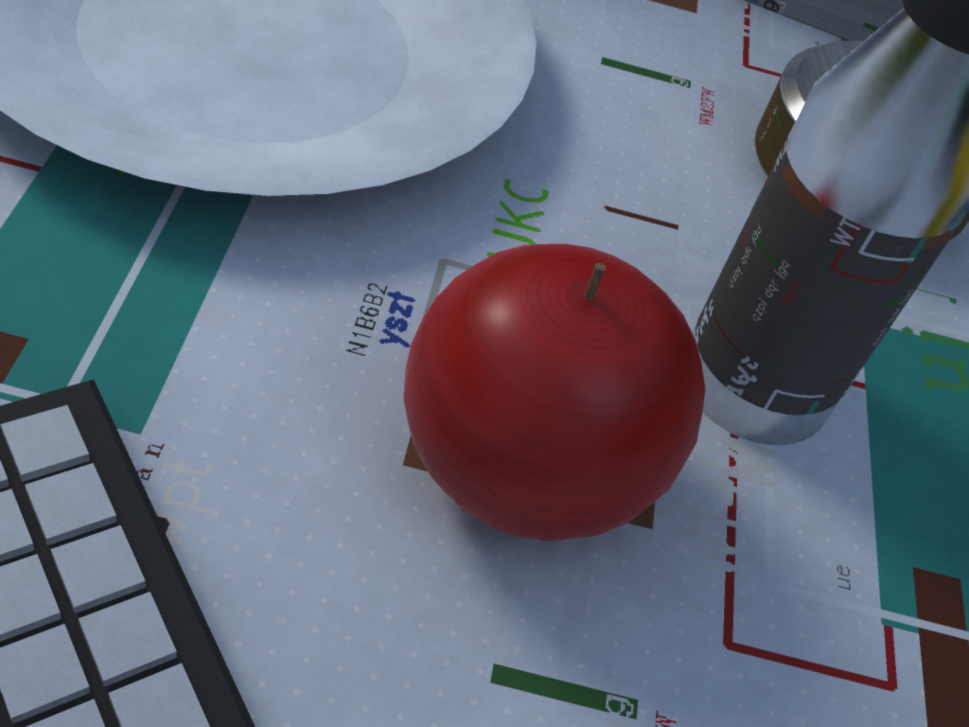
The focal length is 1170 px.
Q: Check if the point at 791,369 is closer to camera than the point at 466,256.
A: Yes
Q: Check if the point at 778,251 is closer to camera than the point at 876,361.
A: Yes
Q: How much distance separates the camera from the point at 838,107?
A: 28.0 centimeters
